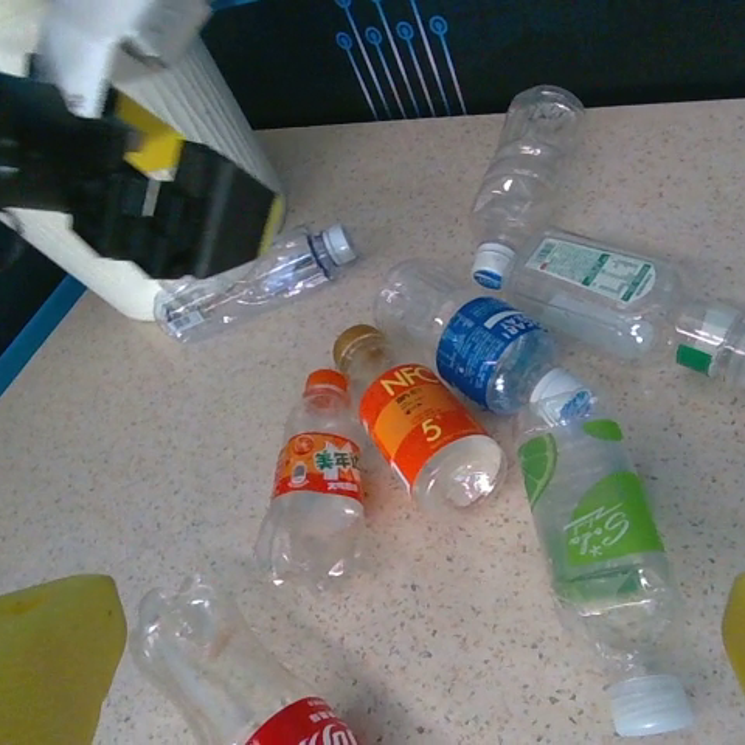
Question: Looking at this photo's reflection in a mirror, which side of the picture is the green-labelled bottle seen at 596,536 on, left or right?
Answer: Left.

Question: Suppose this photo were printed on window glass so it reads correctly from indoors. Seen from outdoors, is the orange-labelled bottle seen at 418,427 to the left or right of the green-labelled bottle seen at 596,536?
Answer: Right.

